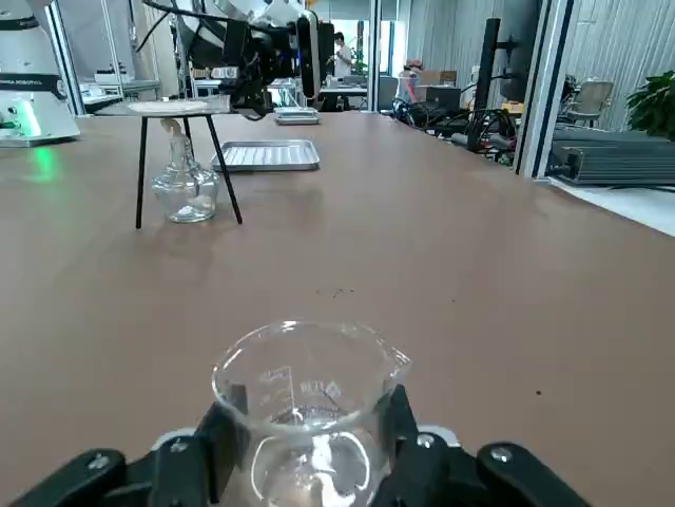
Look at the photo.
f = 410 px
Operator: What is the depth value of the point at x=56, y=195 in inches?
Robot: 22.8 in
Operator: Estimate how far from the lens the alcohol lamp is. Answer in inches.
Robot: 18.3 in
